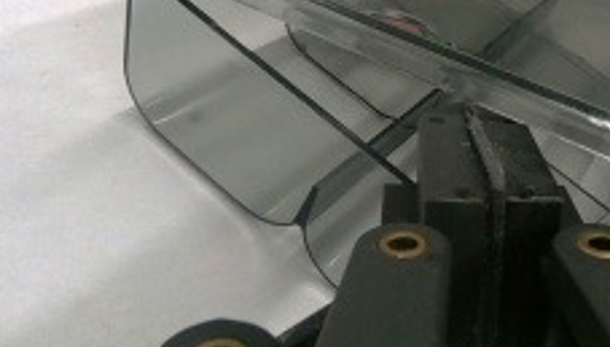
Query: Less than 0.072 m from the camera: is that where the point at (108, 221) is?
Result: No
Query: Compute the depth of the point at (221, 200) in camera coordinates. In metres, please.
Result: Approx. 0.153 m
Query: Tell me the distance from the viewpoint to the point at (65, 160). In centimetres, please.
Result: Approx. 14.8 cm
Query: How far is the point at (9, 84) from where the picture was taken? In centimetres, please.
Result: Approx. 15.8 cm
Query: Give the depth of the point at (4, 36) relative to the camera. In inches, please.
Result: Approx. 6.6 in
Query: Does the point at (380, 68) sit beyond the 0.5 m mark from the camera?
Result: No
